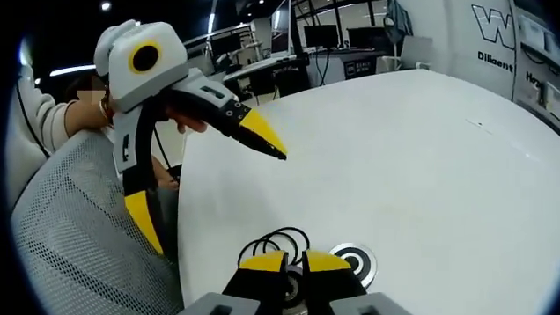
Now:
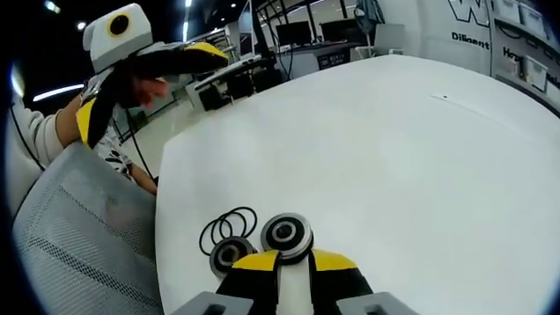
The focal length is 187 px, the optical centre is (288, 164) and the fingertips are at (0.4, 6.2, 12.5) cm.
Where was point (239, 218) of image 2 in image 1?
[287, 240]
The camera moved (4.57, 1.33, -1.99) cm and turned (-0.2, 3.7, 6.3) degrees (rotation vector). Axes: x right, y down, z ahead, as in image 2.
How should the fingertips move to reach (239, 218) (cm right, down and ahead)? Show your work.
In image 1: (287, 240)
Lens distortion: small
With the camera's turn undone = (287, 240) rotated by (0.2, -3.7, -6.3) degrees = (283, 240)
Shift in x = 283 − 239 = 44 px
Pixels from centre = 283 − 288 = -5 px
Depth = (focal length × move right − pixels from centre × move ahead) ÷ shift = (187 × 4.57 − (-5) × (-1.99)) ÷ 44 = (854.59 − 9.95) ÷ 44 = 844.64 ÷ 44 = 19.2 cm
Right of the camera ≈ -5.3 cm
Down from the camera ≈ 5.9 cm
From the fingertips = (right, down, depth) − fingertips = (-5.3, 5.9, 19.2) − (0.4, 6.2, 12.5) = (-5.7, -0.3, 6.7) cm
Would the fingertips close on that exact spot? no
